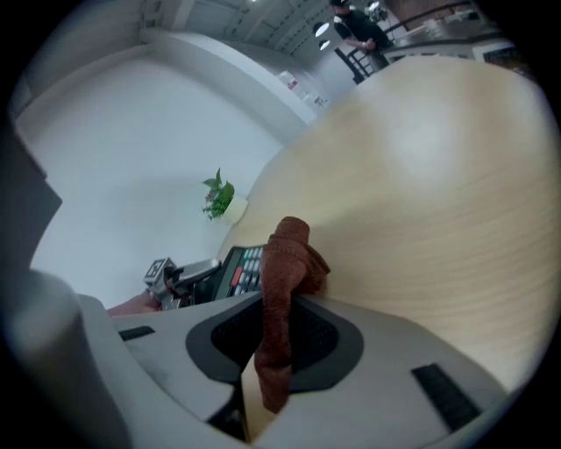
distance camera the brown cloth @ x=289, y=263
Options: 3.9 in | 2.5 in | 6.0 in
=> 3.9 in
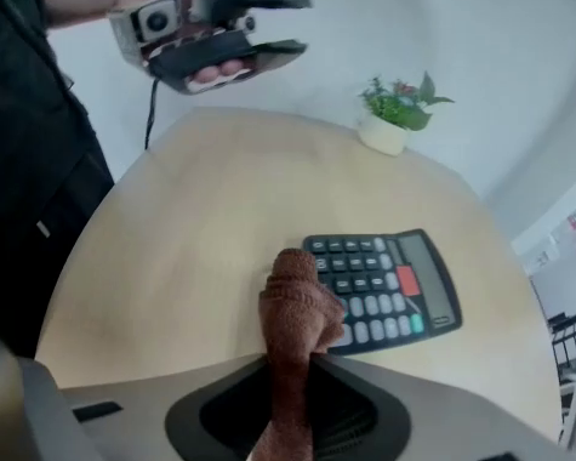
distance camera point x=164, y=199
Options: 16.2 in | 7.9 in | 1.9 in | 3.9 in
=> 7.9 in
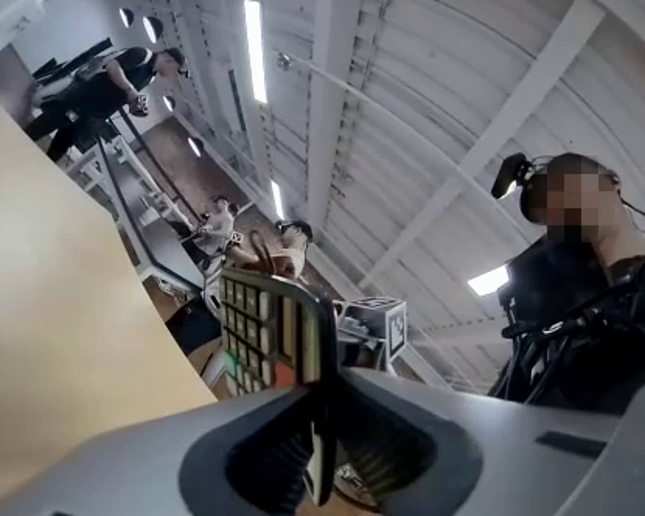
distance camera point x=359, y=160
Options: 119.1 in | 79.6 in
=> 119.1 in
